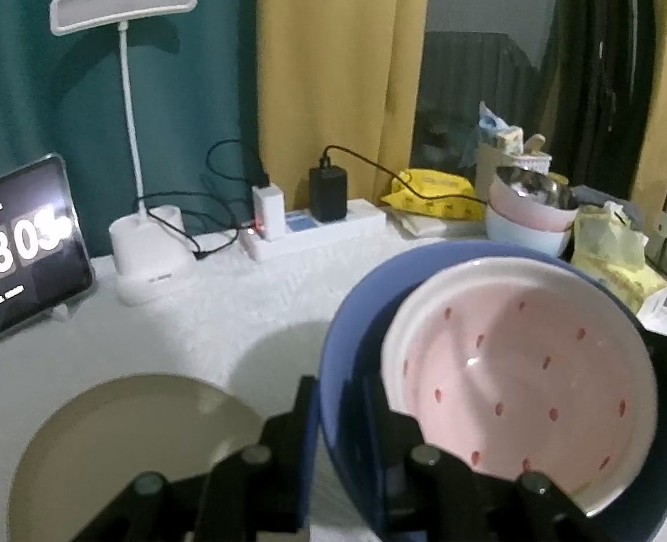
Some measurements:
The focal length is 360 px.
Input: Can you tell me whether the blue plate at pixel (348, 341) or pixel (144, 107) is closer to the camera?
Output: the blue plate at pixel (348, 341)
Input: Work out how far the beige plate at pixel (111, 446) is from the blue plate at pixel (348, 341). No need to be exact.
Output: 19 cm
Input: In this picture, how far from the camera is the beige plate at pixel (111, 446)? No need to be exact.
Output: 19 cm
